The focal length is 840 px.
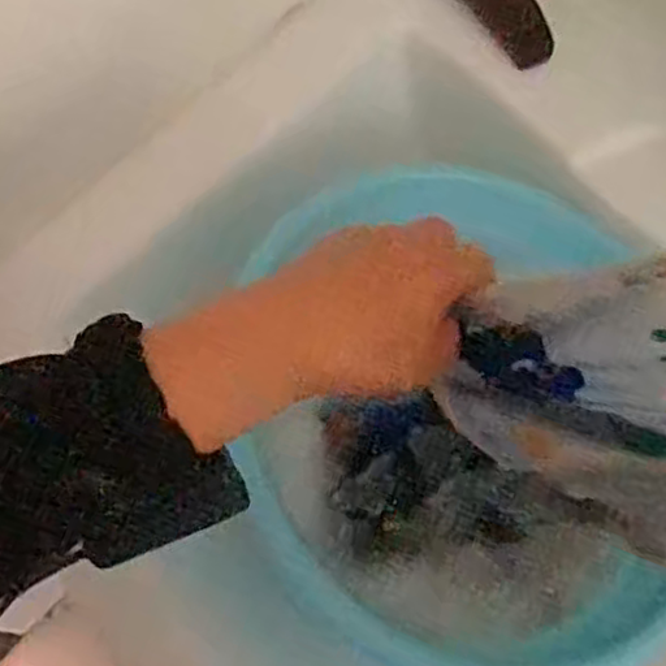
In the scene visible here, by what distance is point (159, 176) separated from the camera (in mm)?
573

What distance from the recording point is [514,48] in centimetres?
61.6

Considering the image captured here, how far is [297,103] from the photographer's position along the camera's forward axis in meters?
0.607

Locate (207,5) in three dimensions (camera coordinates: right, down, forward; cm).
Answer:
(-8.4, -22.0, 53.9)

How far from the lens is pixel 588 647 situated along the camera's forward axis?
0.534 meters

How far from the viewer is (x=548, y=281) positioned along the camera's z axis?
38.3cm

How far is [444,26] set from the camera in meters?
0.616

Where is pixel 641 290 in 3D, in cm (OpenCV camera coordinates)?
(12.6, -2.0, 35.2)

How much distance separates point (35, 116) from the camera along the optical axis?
1.599 ft

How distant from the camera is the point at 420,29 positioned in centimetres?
61.4

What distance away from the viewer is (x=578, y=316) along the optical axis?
0.376 meters

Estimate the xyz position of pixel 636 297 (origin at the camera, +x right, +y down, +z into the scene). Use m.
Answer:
(0.125, -0.017, 0.354)
